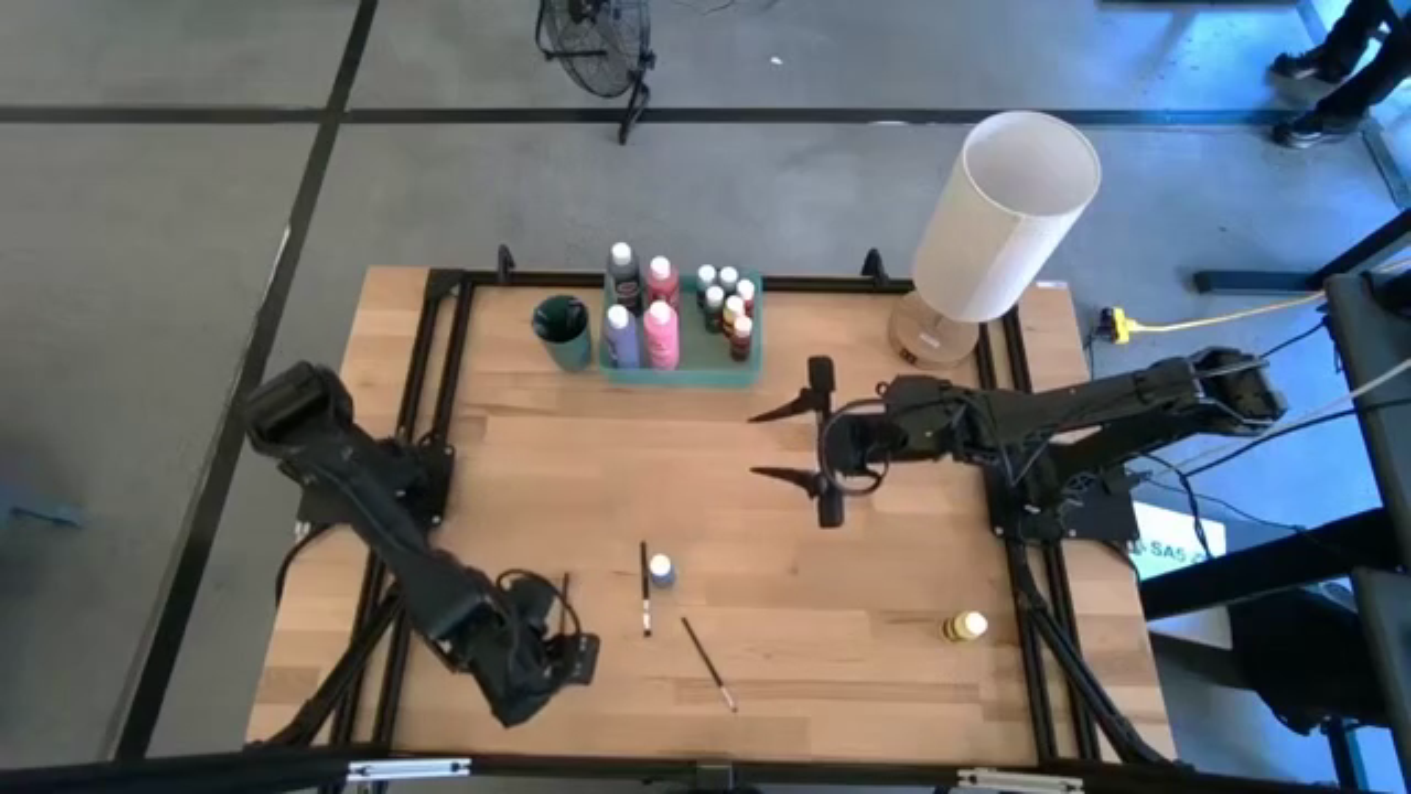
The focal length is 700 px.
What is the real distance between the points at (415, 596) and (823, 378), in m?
0.464
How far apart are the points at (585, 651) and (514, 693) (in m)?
0.121
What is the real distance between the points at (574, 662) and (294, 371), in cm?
42.3
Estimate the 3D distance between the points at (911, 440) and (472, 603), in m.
0.462
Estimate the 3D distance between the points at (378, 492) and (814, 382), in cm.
45.0
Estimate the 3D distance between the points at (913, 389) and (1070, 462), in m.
0.336
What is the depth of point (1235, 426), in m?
0.685
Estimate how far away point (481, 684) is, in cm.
69.2
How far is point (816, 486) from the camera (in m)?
0.772
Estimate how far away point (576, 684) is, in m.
0.782
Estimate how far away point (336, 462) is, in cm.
64.0
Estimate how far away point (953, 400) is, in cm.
67.3
